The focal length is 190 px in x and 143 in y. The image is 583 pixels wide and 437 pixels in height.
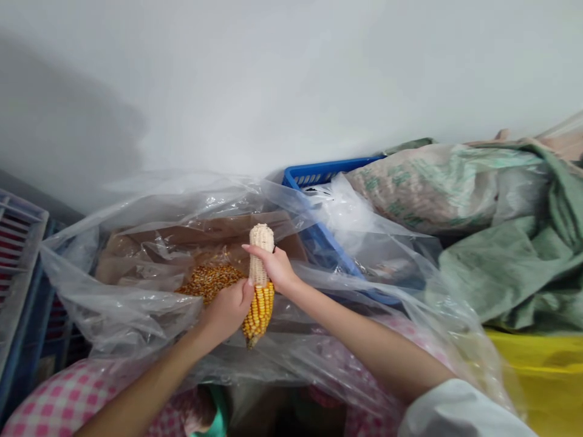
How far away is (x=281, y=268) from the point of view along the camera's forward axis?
29.9cm

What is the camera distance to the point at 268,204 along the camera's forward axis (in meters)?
0.497

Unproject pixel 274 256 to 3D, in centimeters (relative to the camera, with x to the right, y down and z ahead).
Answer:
(-2.9, 8.2, 30.6)

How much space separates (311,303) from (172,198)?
458 mm

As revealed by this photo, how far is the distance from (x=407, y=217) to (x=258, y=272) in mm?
360

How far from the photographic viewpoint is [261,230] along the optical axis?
0.333 m

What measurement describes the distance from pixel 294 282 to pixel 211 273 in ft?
1.438

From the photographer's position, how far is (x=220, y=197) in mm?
490

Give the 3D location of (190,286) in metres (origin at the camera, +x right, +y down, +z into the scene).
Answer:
(-0.338, 0.299, 0.596)

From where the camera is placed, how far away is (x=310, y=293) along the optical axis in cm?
28.2

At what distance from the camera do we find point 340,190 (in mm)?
511

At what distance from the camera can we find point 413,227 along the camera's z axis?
1.535 ft

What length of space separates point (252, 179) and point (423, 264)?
42.1 centimetres

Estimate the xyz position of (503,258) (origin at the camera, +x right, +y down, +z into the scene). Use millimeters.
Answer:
(311, 78, 326)

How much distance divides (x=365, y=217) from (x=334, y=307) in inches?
10.38

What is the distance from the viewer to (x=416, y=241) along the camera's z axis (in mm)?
396

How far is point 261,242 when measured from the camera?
1.067 ft
